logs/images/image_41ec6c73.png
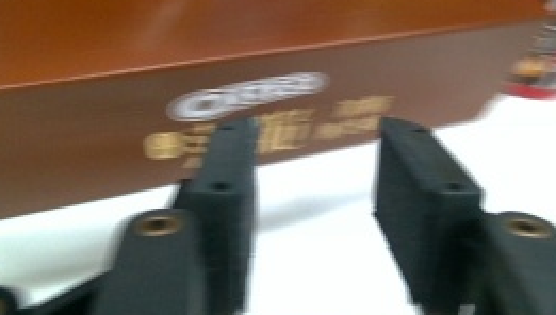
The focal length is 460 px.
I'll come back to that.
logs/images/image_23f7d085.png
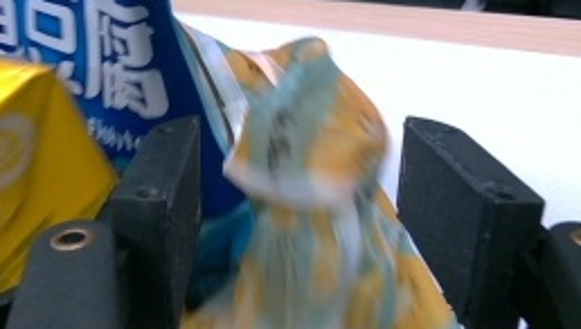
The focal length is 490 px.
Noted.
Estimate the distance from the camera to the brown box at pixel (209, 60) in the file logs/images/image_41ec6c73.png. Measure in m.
Around 0.120 m
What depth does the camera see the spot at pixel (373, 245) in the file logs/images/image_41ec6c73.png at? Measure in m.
Around 0.149 m
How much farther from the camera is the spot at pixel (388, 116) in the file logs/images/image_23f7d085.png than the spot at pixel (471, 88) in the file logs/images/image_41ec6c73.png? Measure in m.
0.158 m
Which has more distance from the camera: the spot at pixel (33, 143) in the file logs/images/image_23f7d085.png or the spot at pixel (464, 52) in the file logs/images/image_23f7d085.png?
The spot at pixel (464, 52) in the file logs/images/image_23f7d085.png
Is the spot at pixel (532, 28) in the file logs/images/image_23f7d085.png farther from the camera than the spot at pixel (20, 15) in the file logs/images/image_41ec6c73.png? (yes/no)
Yes
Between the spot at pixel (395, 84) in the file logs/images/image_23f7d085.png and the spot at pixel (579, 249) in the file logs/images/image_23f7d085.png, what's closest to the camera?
The spot at pixel (579, 249) in the file logs/images/image_23f7d085.png
